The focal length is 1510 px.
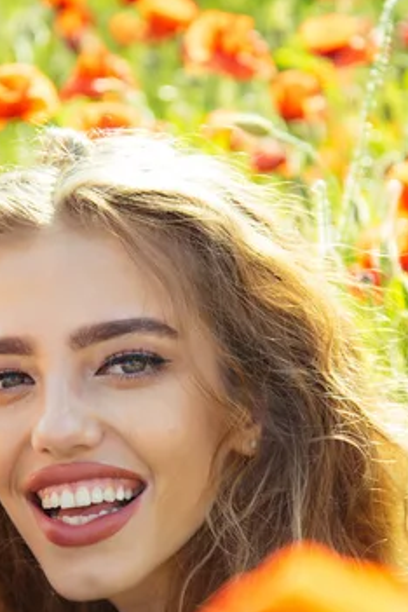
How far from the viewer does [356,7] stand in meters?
3.87

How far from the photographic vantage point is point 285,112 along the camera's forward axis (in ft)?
8.66

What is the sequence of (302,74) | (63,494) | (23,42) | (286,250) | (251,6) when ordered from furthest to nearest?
1. (251,6)
2. (23,42)
3. (302,74)
4. (286,250)
5. (63,494)

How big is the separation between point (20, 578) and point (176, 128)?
4.15 ft

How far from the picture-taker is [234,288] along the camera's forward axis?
1.68m

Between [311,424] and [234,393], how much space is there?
0.11 metres

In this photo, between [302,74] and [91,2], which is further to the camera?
[91,2]

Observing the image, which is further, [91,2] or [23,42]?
[91,2]

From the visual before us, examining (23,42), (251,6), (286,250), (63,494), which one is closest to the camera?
(63,494)

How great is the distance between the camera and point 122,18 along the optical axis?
3.51m

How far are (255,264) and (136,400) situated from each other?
27cm

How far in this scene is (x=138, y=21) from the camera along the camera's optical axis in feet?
11.7

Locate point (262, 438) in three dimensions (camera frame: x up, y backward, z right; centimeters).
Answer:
(-15, -167, 6)

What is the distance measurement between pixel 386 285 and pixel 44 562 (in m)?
0.88

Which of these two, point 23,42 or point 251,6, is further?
point 251,6

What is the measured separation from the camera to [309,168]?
289 cm

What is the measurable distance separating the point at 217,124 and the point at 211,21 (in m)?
0.72

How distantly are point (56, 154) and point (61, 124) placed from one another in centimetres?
143

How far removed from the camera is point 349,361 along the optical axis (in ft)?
5.74

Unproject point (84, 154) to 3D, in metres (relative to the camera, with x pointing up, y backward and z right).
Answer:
(0.18, -1.80, -0.14)

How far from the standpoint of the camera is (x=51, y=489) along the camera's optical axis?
1.51 meters

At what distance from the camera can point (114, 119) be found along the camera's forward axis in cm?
231

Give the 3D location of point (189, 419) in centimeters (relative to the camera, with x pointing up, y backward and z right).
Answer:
(-12, -156, -2)
